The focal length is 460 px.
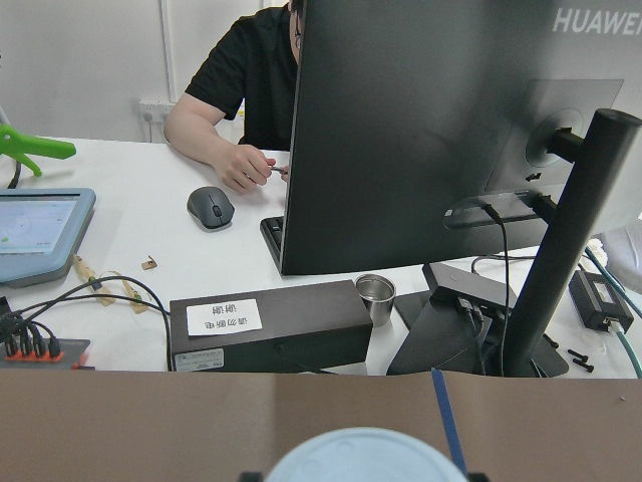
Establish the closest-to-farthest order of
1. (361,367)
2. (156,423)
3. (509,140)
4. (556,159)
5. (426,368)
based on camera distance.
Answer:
(156,423), (509,140), (556,159), (426,368), (361,367)

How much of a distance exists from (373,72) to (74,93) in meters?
2.196

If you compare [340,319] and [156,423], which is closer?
[156,423]

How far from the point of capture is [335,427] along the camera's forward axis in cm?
39.0

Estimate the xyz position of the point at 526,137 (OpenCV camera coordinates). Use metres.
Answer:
(0.200, -0.100, 0.454)

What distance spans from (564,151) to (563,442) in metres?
0.265

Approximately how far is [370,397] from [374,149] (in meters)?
0.222

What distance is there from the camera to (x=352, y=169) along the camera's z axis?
420mm

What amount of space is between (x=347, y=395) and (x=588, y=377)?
36.5cm

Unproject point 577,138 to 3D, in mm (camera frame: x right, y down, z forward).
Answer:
(245, -97, 445)

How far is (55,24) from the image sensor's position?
1.956 metres

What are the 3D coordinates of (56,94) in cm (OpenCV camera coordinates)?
(-122.5, -66.7, 213.5)

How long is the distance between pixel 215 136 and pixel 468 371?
650 mm

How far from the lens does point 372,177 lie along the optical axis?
432mm

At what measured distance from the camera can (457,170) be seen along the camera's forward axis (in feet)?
1.490

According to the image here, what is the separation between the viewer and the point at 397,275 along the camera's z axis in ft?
2.359

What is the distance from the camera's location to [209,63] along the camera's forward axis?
1053 mm

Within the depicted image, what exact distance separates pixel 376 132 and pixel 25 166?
778 mm

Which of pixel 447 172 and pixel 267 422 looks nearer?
pixel 267 422

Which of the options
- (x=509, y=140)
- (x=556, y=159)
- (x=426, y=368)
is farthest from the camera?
(x=426, y=368)

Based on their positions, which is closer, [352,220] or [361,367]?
[352,220]

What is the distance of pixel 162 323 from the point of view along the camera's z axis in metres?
0.599

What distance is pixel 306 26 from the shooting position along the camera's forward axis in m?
0.332
